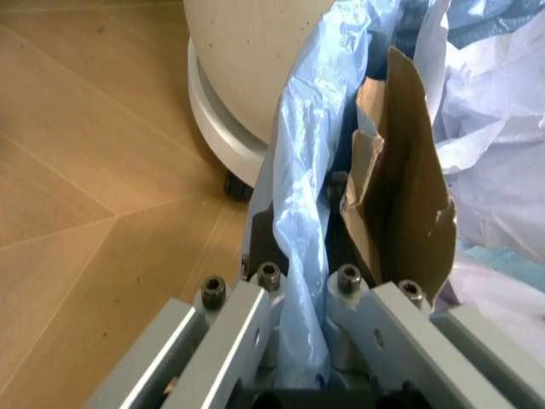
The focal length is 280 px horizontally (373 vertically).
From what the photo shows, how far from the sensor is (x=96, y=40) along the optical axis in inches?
22.03

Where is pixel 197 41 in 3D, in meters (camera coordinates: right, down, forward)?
(-0.091, -0.155, 0.347)

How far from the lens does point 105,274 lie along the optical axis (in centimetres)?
40.8

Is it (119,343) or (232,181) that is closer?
(119,343)

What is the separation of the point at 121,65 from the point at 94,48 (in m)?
0.06

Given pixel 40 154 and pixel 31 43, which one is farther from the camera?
pixel 31 43

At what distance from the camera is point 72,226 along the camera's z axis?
0.42m

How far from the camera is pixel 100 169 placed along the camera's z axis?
465mm

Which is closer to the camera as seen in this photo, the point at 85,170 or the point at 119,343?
the point at 119,343

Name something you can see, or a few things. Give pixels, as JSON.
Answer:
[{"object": "blue bag", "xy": [306, 196]}, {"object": "brown paper scrap", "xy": [399, 205]}]

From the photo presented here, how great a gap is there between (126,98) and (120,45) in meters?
0.11

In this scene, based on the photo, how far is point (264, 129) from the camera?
0.36 metres

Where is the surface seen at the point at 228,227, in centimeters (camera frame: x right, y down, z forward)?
(-7.0, 2.8, 47.6)

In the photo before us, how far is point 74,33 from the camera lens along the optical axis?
554 mm

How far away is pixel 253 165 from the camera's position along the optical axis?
1.351 ft

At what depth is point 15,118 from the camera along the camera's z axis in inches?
18.37

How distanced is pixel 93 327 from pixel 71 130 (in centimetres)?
26.6

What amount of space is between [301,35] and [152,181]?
1.099 feet
